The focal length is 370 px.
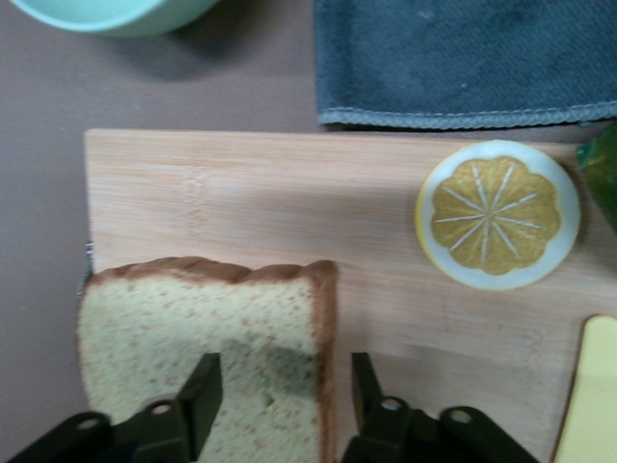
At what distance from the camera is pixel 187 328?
170 millimetres

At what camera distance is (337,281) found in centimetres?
17.1

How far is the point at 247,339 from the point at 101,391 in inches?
3.78

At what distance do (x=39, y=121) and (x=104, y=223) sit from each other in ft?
0.266

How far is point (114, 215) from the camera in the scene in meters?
0.204

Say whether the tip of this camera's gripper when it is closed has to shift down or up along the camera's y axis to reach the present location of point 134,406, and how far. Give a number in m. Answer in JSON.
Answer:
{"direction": "down", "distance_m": 0.030}

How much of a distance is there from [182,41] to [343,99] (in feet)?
0.306

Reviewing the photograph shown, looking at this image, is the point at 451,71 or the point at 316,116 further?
the point at 316,116

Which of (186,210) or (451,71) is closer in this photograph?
(451,71)

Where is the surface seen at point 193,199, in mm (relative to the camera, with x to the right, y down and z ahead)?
(-59, -17, 187)

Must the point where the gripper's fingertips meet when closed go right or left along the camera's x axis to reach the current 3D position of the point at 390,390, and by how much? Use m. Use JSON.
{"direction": "right", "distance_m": 0.048}

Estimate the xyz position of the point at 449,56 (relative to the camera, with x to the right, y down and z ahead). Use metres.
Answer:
(0.056, -0.071, 0.149)

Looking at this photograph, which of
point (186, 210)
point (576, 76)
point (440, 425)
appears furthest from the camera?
point (186, 210)

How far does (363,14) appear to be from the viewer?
0.156m

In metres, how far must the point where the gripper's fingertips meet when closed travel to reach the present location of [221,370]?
0.028

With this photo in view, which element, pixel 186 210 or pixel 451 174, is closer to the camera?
pixel 451 174

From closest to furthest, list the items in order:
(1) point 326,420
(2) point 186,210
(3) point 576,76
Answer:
(3) point 576,76, (1) point 326,420, (2) point 186,210

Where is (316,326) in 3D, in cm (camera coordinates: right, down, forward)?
(0.3, 3.9, 15.6)

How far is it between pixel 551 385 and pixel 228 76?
0.199 m

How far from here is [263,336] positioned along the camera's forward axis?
0.529 ft

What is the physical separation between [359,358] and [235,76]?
0.466ft

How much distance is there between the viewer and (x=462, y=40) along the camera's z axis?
0.482ft

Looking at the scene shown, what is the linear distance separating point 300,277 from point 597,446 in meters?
0.136

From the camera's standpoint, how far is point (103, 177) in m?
0.201

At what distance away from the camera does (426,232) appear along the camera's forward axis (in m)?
0.153

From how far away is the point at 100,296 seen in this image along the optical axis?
18.3cm

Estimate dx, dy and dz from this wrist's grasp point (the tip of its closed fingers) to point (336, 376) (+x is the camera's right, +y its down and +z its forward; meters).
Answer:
(0.023, 0.009, 0.015)
